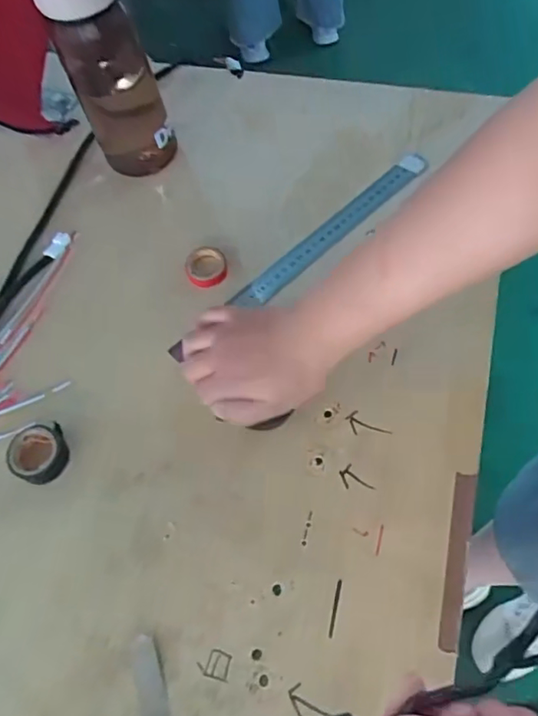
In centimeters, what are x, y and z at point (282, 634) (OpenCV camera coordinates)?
(1.0, 18.5, 38.3)

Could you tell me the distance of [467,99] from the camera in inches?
23.59

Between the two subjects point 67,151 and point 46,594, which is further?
point 67,151

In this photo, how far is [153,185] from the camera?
1.953ft

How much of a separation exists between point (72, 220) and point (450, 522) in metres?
0.46

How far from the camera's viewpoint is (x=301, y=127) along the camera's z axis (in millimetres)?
609

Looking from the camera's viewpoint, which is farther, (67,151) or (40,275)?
(67,151)

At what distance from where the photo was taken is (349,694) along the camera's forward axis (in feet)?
1.18

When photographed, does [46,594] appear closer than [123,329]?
Yes

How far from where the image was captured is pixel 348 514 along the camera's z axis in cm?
41.3

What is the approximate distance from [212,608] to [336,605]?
0.281 feet

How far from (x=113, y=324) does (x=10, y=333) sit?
0.297ft

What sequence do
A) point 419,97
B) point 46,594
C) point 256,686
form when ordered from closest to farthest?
point 256,686
point 46,594
point 419,97

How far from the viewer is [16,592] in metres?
0.42

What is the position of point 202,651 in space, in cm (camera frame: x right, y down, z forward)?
(-4.3, 19.5, 38.3)

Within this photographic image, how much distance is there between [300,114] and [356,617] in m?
0.50

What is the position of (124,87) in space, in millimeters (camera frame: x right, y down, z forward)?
(-134, -252, 524)

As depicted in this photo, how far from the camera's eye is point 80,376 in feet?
1.64

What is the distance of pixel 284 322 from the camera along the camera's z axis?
1.315 feet

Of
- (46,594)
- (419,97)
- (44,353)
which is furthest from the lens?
(419,97)

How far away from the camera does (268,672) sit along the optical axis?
0.37 meters

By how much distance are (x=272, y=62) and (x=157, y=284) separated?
1.67 m

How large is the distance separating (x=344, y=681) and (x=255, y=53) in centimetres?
194.3
